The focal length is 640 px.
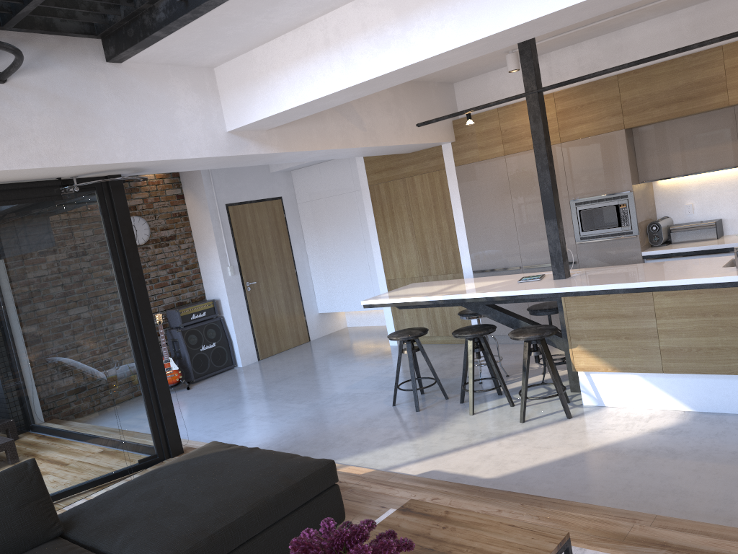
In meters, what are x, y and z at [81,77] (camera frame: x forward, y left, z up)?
(3.78, 1.70, 1.24)

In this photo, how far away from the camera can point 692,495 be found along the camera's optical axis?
320cm

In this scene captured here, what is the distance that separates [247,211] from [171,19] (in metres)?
5.23

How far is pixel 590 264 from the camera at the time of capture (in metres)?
6.18

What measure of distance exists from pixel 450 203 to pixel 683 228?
2340 mm

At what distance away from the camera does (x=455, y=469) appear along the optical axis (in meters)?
4.02

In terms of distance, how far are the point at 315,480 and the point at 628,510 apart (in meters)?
1.46

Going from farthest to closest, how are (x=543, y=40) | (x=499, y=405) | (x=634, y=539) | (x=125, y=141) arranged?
(x=543, y=40), (x=499, y=405), (x=125, y=141), (x=634, y=539)

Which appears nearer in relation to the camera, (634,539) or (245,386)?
(634,539)

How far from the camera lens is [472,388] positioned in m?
4.96

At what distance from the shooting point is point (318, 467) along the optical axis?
9.92 feet

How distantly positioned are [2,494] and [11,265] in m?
1.95

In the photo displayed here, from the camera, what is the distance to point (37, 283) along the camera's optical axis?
4.20 meters

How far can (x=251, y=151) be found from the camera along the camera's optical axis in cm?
471

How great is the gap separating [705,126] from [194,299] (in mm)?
6169

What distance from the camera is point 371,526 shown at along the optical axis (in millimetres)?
1918

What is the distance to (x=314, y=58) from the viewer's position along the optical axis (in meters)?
3.90

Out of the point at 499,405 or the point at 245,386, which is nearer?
the point at 499,405

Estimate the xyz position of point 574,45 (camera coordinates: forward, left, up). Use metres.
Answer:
(6.00, -1.93, 2.26)

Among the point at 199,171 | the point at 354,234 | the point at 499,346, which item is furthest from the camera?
the point at 354,234

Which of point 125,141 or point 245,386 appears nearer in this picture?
point 125,141

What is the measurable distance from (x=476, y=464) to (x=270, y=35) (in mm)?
2984

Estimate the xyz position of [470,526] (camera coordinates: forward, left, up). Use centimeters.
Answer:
(220, -35, -82)
